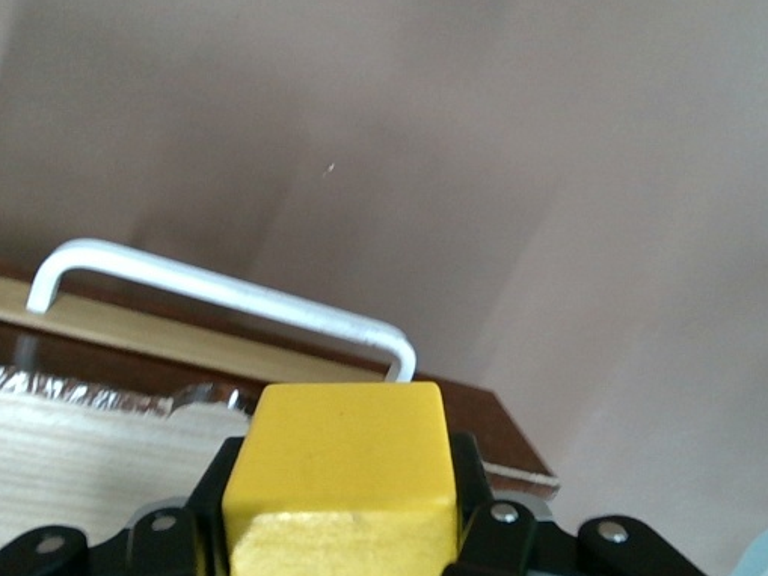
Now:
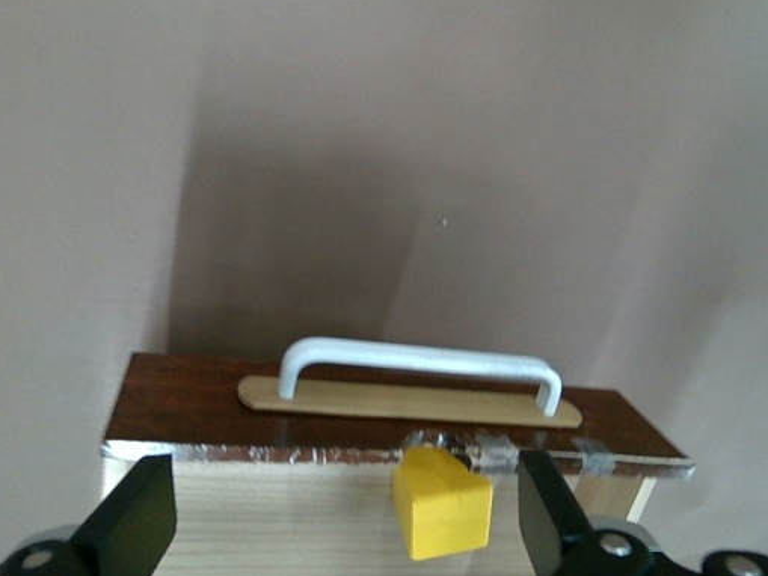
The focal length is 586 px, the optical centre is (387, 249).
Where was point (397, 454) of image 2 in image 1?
[163, 404]
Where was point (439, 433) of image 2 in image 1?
[236, 390]
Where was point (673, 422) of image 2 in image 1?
[566, 452]
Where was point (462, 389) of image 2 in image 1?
[296, 352]
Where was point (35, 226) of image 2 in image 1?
out of view
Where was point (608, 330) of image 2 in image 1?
[507, 335]
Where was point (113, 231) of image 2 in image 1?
out of view
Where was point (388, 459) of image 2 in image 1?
[147, 407]
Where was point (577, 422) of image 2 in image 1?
hidden
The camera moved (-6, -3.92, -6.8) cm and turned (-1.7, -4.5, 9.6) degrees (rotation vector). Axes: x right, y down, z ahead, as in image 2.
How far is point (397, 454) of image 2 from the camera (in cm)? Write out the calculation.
Match in image 1: (163, 404)
Lens distortion: small
With the camera's turn undone = (163, 404) rotated by (1.7, 4.5, -9.6) degrees = (242, 412)
Parallax in x = 242 - 397 = -155 px
Pixels from centre = 242 - 387 = -145 px
Depth = (focal length · move right - pixels from centre · move ahead) / parallax = (586 · (-6) - (-145) · (-6.8)) / (-155) = (-3516 - 986) / (-155) = -4502 / (-155) = 29.0 cm
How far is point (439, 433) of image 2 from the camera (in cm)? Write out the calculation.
Match in image 1: (236, 390)
Lens distortion: small
With the camera's turn undone = (236, 390) rotated by (1.7, 4.5, -9.6) degrees = (308, 389)
Parallax in x = 308 - 439 = -131 px
Pixels from centre = 308 - 387 = -79 px
Depth = (focal length · move right - pixels from centre · move ahead) / parallax = (586 · (-6) - (-79) · (-6.8)) / (-131) = (-3516 - 537.2) / (-131) = -4053.2 / (-131) = 30.9 cm
